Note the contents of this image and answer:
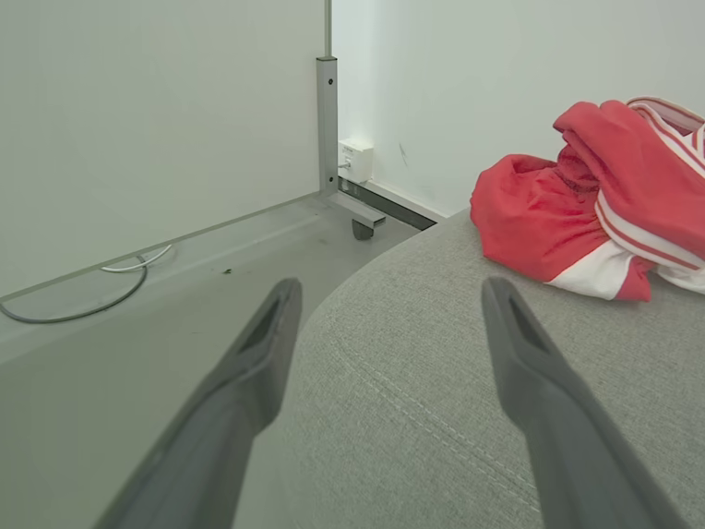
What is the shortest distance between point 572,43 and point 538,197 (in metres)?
0.542

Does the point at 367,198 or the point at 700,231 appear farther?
the point at 367,198

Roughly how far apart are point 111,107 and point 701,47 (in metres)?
0.867

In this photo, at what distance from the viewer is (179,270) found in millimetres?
908

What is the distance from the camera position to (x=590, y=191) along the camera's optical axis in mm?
331

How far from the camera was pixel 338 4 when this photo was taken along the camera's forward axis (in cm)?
102.8

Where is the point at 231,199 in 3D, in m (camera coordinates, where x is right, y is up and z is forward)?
(-0.237, 0.128, 0.899)

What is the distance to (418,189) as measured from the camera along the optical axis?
1.047 meters

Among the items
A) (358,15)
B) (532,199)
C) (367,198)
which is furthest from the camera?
(367,198)

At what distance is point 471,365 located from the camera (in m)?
0.265

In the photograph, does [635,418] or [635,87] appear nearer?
[635,418]

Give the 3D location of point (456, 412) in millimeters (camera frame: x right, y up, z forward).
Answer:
(60, -85, 246)

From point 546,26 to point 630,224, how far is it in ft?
1.974

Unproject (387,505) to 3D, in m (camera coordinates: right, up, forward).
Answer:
(0.019, -0.133, 0.237)

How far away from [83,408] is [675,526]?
2.308 ft

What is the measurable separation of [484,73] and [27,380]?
0.912 metres

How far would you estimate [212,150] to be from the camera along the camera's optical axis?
83.2cm

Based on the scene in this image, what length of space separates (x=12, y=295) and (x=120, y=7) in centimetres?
45.8

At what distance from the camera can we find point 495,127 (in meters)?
0.851

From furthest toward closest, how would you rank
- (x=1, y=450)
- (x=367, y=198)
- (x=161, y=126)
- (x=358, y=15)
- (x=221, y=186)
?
(x=367, y=198), (x=358, y=15), (x=221, y=186), (x=161, y=126), (x=1, y=450)

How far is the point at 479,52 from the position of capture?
82.1 centimetres

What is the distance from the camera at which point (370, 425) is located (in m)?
0.262
